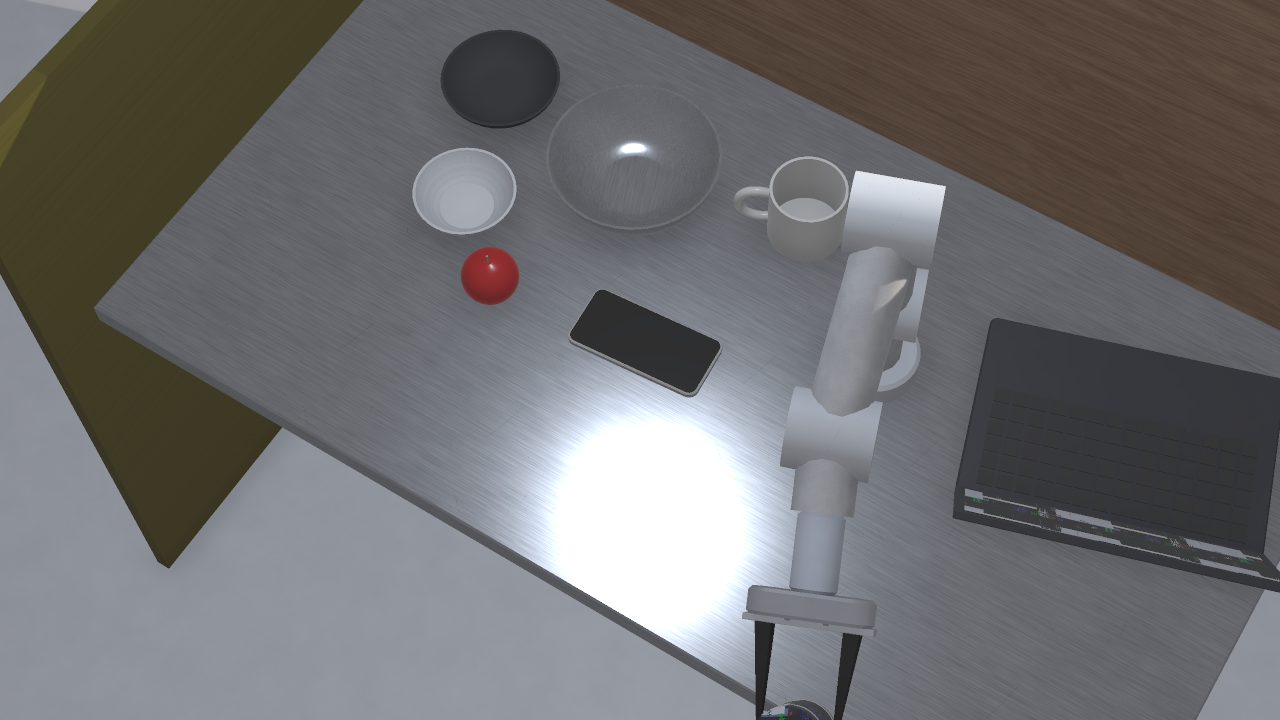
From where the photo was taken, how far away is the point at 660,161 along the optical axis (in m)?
2.243

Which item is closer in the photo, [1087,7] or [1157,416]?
[1157,416]

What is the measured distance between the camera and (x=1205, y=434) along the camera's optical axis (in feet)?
6.757

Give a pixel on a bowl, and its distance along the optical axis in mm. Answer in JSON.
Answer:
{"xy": [500, 78], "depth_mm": 2302}

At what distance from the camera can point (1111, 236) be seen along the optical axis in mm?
2739

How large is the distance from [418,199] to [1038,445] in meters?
0.695

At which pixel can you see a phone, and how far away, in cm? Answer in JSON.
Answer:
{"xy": [645, 342], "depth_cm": 212.8}

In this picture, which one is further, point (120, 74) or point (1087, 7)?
point (1087, 7)

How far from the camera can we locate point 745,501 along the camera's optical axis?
2.047m

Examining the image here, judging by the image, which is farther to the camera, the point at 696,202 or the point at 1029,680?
the point at 696,202

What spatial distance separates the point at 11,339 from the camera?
3.086 metres

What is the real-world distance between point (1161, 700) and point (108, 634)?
5.005 ft

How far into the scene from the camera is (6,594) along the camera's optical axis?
9.462ft

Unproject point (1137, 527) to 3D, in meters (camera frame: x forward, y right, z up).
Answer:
(1.996, 0.479, -0.161)

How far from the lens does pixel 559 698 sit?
2.795 m

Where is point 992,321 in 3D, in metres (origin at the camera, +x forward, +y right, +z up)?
(2.129, 0.362, 0.040)

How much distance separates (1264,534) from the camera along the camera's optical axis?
200.6cm

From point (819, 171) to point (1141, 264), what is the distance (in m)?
0.352

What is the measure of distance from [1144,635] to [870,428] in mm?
395
